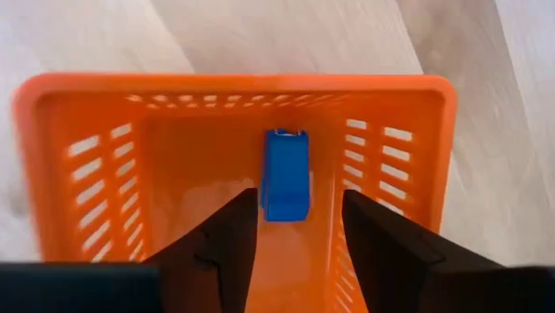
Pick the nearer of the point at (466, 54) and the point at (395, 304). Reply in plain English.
That would be the point at (395, 304).
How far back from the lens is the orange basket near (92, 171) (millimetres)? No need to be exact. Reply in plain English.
Depth: 89 mm.
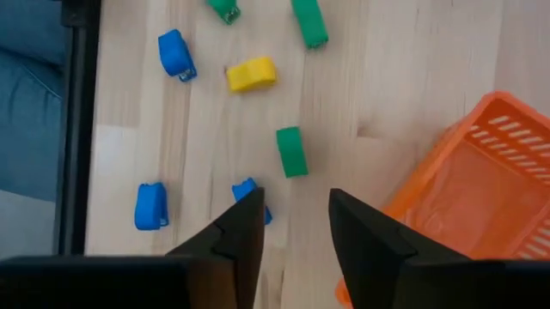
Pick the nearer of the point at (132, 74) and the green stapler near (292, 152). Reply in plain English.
That would be the green stapler near (292, 152).
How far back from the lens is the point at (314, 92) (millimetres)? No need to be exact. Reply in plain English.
Depth: 221 mm.
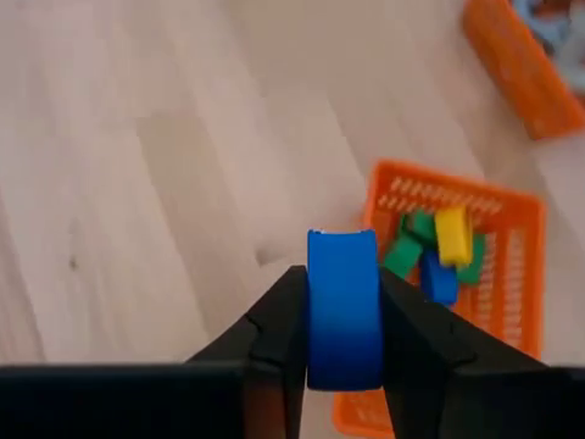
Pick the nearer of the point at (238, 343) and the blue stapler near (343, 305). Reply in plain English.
That would be the point at (238, 343).
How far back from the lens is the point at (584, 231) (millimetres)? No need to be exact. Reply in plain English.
Depth: 303 mm.
